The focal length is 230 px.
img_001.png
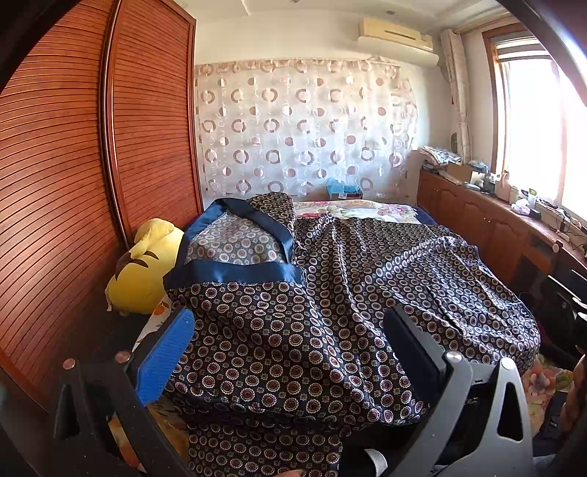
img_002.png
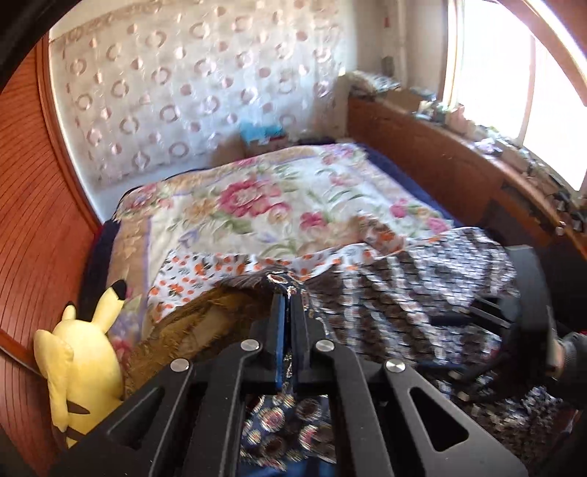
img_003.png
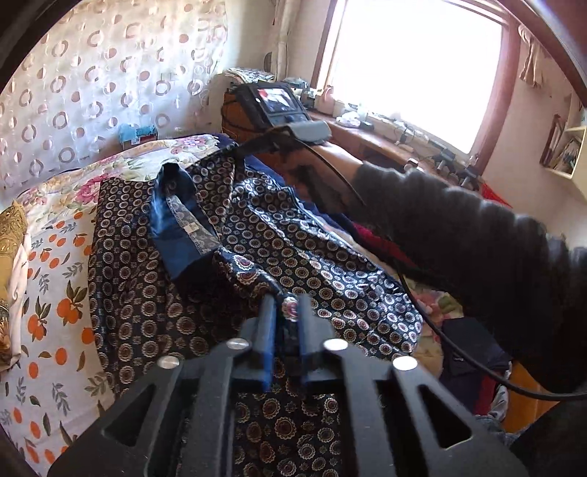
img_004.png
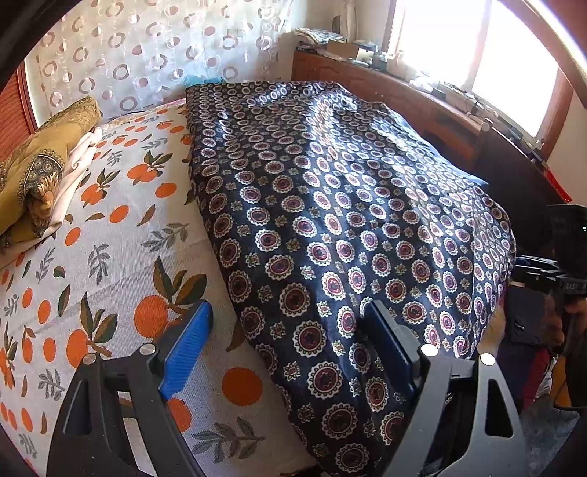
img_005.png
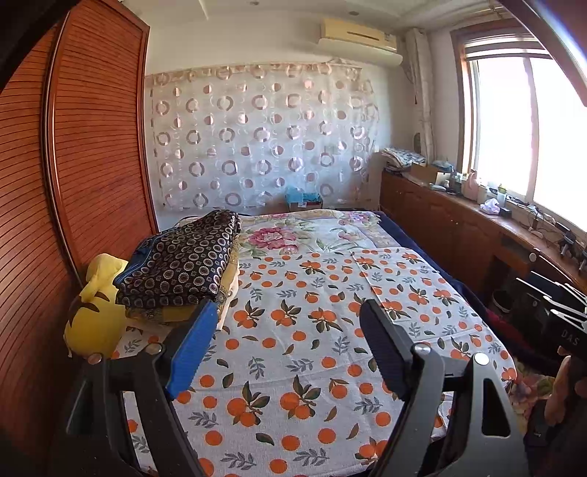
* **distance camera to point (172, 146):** 1.782 m
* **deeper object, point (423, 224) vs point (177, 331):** point (423, 224)
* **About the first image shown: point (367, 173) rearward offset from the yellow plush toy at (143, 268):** 1.520 m
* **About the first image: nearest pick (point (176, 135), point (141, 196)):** point (141, 196)
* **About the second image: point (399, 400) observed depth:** 0.049 m
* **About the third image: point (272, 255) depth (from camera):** 0.314 m
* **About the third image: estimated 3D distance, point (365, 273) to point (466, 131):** 1.522 m
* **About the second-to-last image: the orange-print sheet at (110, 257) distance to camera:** 0.122 m
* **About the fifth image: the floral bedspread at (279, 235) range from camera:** 1.242 m
